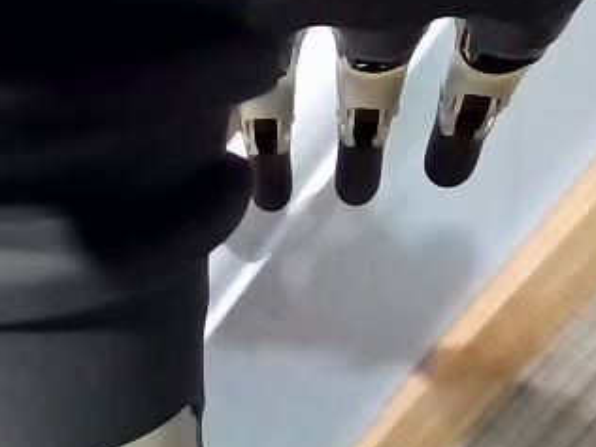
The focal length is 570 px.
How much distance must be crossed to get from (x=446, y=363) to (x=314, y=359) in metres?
0.19

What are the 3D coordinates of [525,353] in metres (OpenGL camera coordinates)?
(0.226, -0.130, -0.568)

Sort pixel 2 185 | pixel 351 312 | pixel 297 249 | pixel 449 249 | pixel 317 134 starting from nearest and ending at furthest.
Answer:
1. pixel 2 185
2. pixel 317 134
3. pixel 297 249
4. pixel 351 312
5. pixel 449 249

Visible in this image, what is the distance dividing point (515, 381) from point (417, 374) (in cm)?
19.0

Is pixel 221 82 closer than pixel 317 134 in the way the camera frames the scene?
Yes

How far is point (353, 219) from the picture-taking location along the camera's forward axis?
0.26 metres

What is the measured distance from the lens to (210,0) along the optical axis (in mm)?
52

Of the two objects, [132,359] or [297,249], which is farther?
[297,249]

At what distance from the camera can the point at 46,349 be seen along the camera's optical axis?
50 millimetres

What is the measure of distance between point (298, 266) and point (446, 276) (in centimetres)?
16.5

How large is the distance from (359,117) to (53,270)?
0.12 metres

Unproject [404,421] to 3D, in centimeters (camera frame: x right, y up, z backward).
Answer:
(9.1, -16.6, -46.6)

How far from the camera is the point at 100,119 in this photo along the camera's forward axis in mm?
46

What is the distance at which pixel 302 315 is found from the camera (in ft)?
0.90

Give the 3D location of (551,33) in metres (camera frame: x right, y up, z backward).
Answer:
(0.043, 0.032, -0.108)

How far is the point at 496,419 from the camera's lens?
58.0 cm

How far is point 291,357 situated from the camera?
291mm

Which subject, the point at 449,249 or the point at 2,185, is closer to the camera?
the point at 2,185

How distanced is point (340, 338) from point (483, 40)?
0.23 meters

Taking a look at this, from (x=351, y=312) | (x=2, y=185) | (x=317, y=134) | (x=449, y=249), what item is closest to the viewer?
(x=2, y=185)

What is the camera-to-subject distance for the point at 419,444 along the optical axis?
20.61 inches

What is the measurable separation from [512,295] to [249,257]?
325 millimetres

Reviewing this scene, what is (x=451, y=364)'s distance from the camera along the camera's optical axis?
18.51 inches
